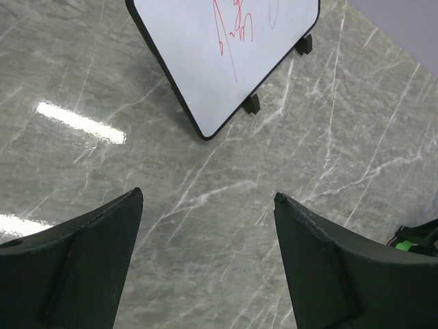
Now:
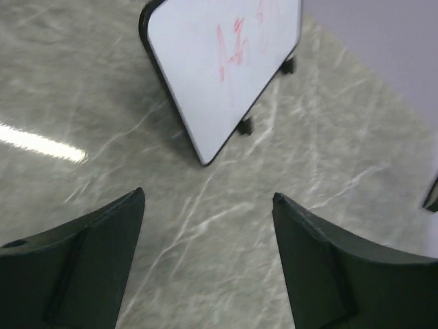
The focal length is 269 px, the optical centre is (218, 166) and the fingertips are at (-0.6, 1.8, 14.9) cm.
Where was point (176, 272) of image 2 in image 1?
[173, 238]
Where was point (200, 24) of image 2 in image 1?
out of view
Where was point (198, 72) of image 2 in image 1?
[192, 44]
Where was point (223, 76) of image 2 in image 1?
[222, 51]
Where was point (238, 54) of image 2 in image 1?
[239, 29]
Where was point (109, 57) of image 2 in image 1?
[120, 33]
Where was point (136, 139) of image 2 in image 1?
[142, 110]
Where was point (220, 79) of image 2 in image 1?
[218, 54]
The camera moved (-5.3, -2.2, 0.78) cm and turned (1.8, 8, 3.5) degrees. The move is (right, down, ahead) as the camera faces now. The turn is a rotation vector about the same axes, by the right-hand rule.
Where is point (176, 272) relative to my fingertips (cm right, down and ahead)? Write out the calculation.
Match in image 1: (173, 238)
Lens distortion: small
Corrected for the turn = (173, 238) rotated by (-1.8, -8, -3.5) degrees = (138, 254)
Parallax in x = 138 − 176 = -38 px
Pixels from centre = 138 − 218 = -80 px
Depth = (focal length × move right − pixels from centre × move ahead) / parallax = (269 × (-5.3) − (-80) × 0.78) / (-38) = (-1425.7 − (-62.4)) / (-38) = -1363.3 / (-38) = 35.9 cm
Right of the camera = (x − centre x) × depth / focal length = (176 − 218) × 35.9 / 269 = -5.6 cm
Down from the camera = (y − centre y) × depth / focal length = (272 − 166) × 35.9 / 269 = 14.1 cm
From the fingertips = (right, down, depth) − fingertips = (-5.6, 14.1, 35.9) − (-0.6, 1.8, 14.9) = (-5.0, 12.3, 21.0) cm
Between the fingers? no
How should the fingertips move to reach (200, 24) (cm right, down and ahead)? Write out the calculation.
Match in image 1: out of view, so can't triangulate
Estimated depth ≈ 24.4 cm
Right of the camera = (x − centre x) × depth / focal length = (200 − 218) × 24.4 / 269 = -1.6 cm
Down from the camera = (y − centre y) × depth / focal length = (24 − 166) × 24.4 / 269 = -12.9 cm
From the fingertips = (right, down, depth) − fingertips = (-1.6, -12.9, 24.4) − (-0.6, 1.8, 14.9) = (-1.0, -14.7, 9.5) cm
Between the fingers? no
